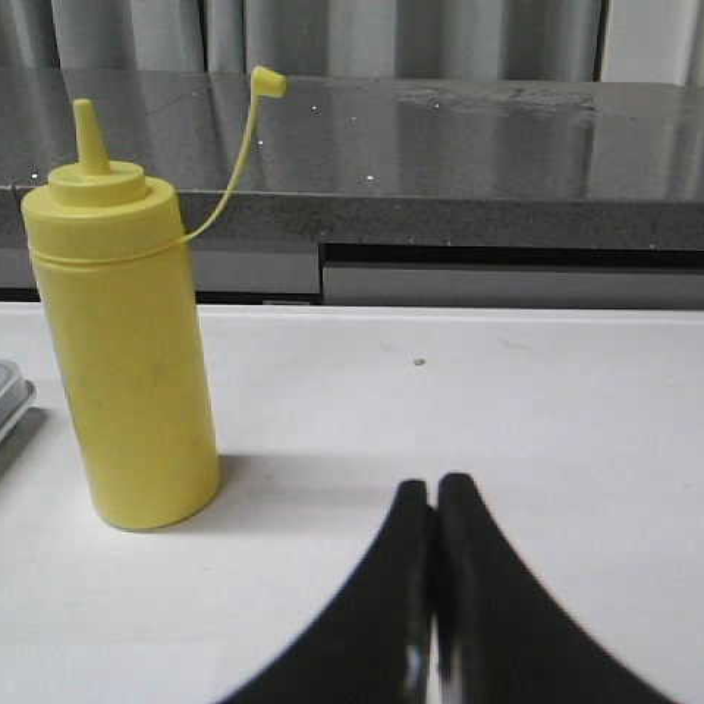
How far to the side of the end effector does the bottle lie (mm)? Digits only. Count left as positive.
135
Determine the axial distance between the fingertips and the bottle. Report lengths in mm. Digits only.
187
